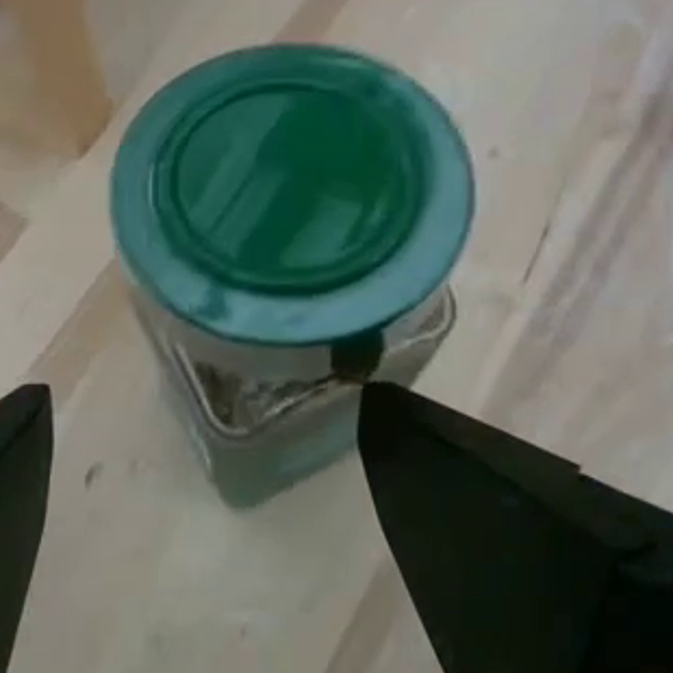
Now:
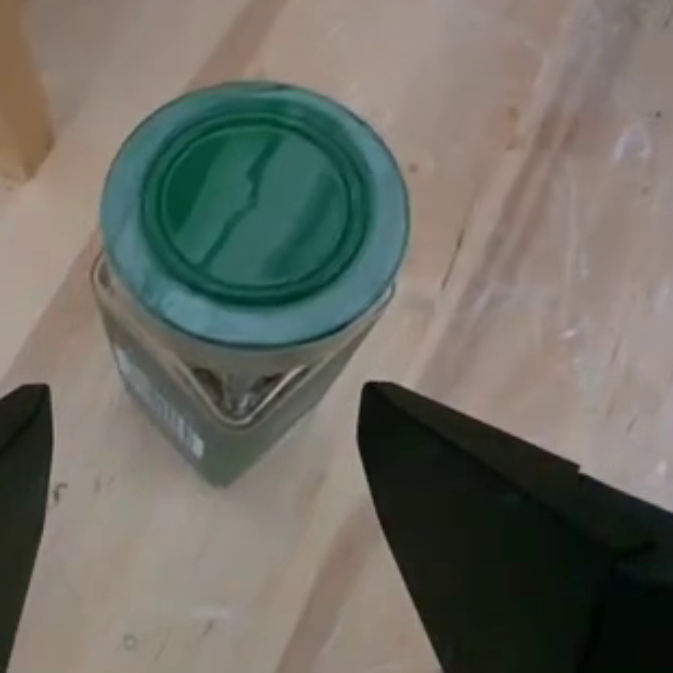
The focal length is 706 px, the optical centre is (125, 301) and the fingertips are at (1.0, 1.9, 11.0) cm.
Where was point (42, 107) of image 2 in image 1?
[97, 82]
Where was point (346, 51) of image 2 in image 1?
[426, 31]
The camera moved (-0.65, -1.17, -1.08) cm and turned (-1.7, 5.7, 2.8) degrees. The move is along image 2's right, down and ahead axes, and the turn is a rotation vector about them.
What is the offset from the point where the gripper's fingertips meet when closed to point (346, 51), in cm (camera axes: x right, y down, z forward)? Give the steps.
In image 1: (426, 31)
Lens distortion: small
With the camera's turn undone = (426, 31) rotated by (1.7, -5.7, -2.8) degrees = (336, 4)
Disparity in y = 4 - 51 = -47 px
Pixels from centre = 4 - 301 = -297 px
Depth = (focal length × move down - pixels from centre × move ahead) / disparity = (706 × (-1.17) - (-297) × (-1.08)) / (-47) = (-826.02 - 320.76) / (-47) = -1146.78 / (-47) = 24.4 cm
Right of the camera = (x - centre x) × depth / focal length = (346 - 125) × 24.4 / 706 = 7.6 cm
Down from the camera = (y - centre y) × depth / focal length = (51 - 301) × 24.4 / 706 = -8.6 cm
Offset = (right, down, depth) - fingertips = (7.6, -8.6, 24.4) - (1.0, 1.9, 11.0) = (6.6, -10.5, 13.4) cm
Would closing now pinch that exact spot? no
